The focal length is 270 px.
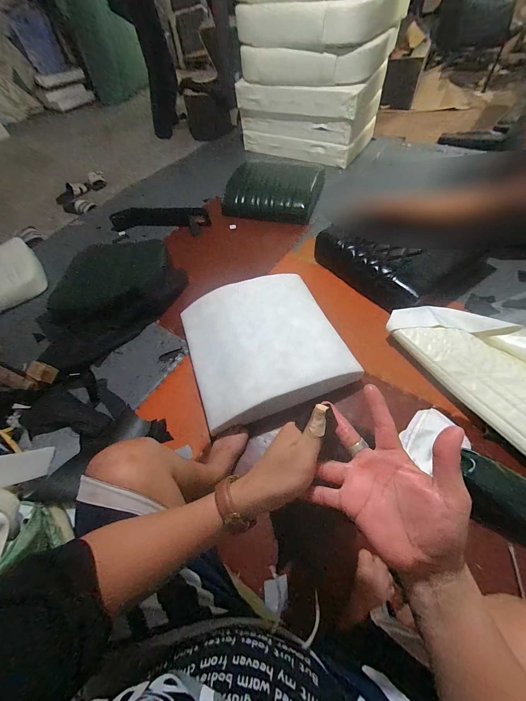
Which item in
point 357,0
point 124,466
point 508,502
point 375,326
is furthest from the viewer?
point 357,0

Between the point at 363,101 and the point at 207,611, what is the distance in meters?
2.32

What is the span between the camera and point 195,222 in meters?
1.54

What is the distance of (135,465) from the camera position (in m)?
0.38

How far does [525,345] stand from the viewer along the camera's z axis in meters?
0.82

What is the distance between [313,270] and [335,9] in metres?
1.38

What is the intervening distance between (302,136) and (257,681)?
2386mm

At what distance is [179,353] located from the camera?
1.04 m

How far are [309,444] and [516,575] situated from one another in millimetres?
747

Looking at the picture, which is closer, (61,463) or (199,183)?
(61,463)

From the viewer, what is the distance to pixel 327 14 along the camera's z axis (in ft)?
4.49

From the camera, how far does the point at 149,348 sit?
106.5 centimetres

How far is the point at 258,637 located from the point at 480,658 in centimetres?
24.9

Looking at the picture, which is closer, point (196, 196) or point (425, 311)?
point (425, 311)

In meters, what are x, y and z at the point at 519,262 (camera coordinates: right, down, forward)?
(1.134, -0.389, 1.178)

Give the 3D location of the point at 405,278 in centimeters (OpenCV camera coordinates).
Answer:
(54.6, -27.7, 102.4)

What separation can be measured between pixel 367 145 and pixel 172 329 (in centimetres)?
202.4

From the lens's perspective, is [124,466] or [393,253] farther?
[393,253]

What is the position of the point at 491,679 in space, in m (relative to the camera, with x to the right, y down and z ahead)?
(0.187, 0.270, 0.219)

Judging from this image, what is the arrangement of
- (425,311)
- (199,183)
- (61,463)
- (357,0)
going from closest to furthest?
(61,463), (425,311), (357,0), (199,183)

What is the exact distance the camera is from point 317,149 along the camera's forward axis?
5.950ft

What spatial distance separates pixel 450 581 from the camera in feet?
0.79

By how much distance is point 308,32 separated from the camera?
1.45 meters
